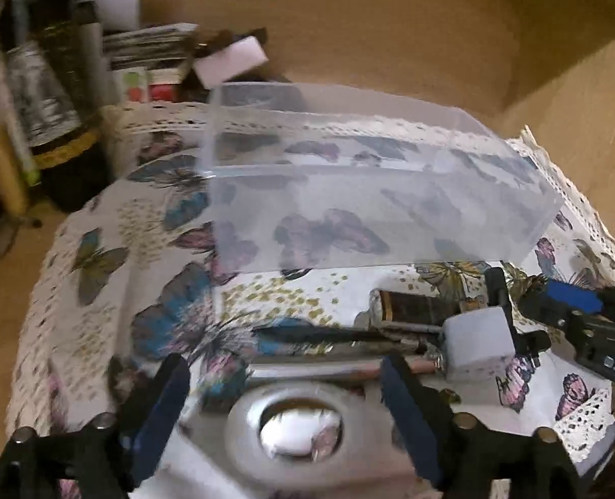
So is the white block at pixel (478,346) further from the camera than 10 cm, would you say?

yes

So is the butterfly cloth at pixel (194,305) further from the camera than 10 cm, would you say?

yes

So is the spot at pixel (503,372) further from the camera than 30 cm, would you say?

no

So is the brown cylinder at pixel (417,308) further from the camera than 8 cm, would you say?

yes

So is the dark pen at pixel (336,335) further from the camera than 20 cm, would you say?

no

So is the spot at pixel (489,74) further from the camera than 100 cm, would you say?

no

